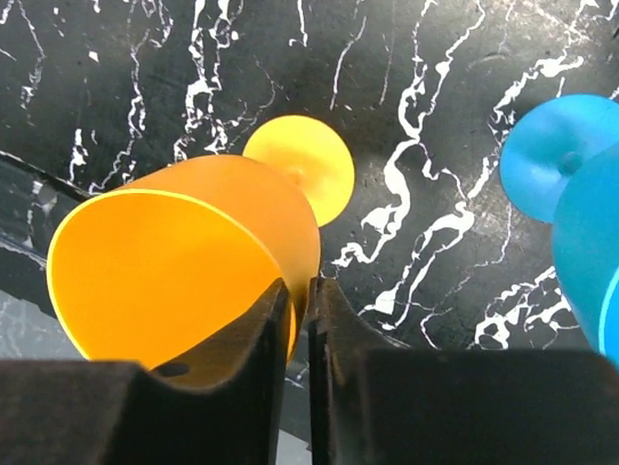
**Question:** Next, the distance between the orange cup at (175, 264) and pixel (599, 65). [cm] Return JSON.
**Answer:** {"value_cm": 23}

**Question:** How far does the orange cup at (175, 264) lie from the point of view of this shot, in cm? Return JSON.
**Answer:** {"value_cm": 18}

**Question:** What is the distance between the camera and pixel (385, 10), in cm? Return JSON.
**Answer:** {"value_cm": 24}

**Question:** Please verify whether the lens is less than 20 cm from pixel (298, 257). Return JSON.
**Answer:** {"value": true}

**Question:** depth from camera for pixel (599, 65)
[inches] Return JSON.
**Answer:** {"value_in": 9}

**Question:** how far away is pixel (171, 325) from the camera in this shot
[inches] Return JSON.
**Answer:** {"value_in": 7}

